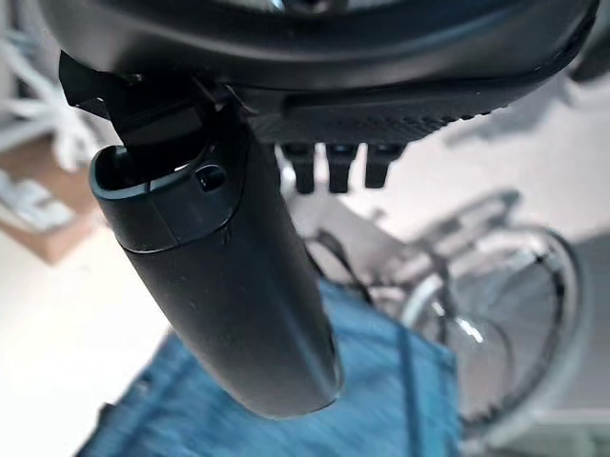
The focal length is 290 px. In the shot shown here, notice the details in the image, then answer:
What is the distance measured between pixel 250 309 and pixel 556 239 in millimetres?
606

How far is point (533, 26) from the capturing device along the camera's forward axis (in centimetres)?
5.0

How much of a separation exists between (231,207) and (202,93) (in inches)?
0.98

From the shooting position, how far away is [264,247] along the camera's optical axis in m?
0.076

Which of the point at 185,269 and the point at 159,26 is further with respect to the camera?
the point at 185,269

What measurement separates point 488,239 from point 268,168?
1.928 ft

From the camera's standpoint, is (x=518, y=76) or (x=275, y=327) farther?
(x=275, y=327)

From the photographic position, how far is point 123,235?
6.7 cm

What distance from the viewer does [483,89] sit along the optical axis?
61mm

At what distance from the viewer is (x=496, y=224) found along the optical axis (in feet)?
1.728

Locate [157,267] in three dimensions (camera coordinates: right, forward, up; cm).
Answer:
(-3.6, 7.0, -0.7)

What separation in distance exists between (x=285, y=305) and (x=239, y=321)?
0.045 ft

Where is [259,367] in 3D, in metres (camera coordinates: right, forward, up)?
(-0.014, 0.093, -0.042)

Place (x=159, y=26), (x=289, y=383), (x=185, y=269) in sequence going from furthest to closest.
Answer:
(x=289, y=383) → (x=185, y=269) → (x=159, y=26)

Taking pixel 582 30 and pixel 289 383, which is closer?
pixel 582 30

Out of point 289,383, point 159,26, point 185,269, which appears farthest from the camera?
point 289,383

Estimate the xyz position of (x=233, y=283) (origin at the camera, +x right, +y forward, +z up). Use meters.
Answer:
(-0.019, 0.075, -0.012)

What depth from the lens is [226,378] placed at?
3.81 inches

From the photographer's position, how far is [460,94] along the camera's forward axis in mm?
61

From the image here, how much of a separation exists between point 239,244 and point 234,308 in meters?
0.020

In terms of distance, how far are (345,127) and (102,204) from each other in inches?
2.45

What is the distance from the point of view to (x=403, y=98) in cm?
6.3

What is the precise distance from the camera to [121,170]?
67mm
